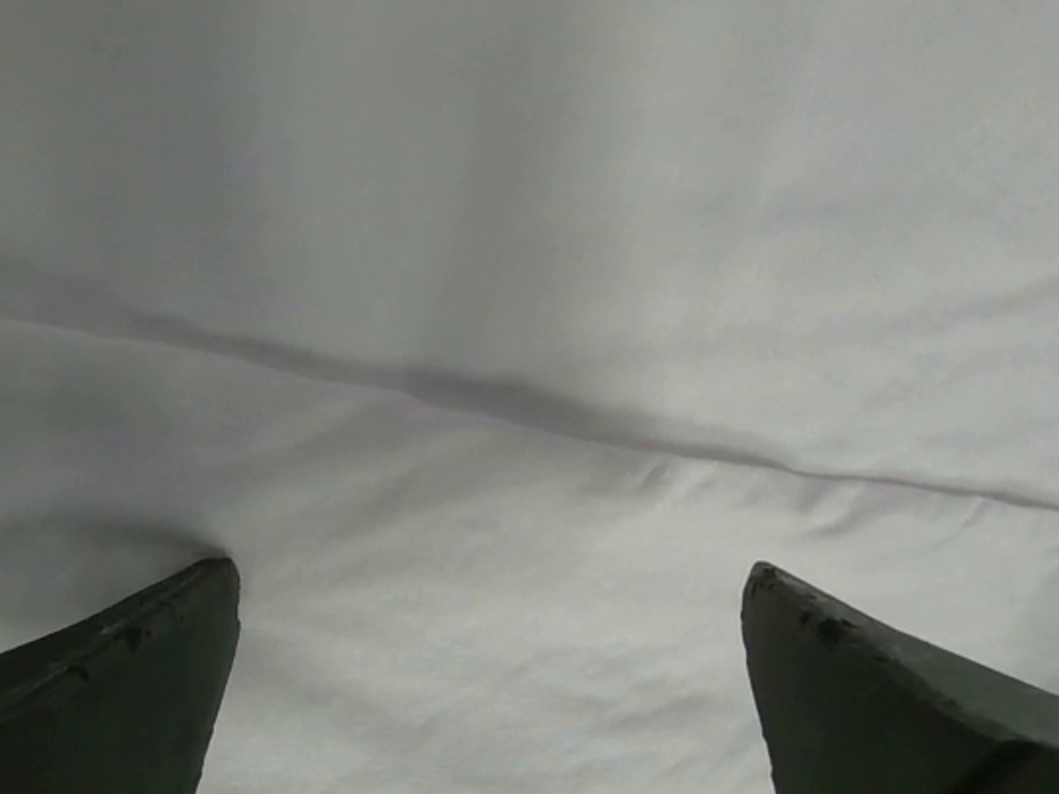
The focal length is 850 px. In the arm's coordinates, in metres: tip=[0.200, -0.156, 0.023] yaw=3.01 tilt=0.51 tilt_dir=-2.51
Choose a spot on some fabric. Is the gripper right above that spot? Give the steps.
Fabric: pixel (513, 299)
Going straight down, the gripper lands at: (446, 522)
Gap right in the image ≈ 0.013 m
Gap up in the image ≈ 0.042 m
Image right, in the arm's axes = (cos(yaw), sin(yaw)) = (cos(3.01), sin(3.01)) = (-0.991, 0.131)
Image up, in the arm's axes = (-sin(yaw), cos(yaw)) = (-0.131, -0.991)
Move = gap right * image right + gap up * image up = 0.013 * (-0.991, 0.131) + 0.042 * (-0.131, -0.991) = (-0.018, -0.040) m
Target = tip + move = (0.200, -0.156) + (-0.018, -0.040) = (0.182, -0.196) m
Length of the move = sqrt((-0.018)^2 + (-0.040)^2) = 0.044 m
Lined up (within 0.02 m)? 0.044 >= 0.02, so no
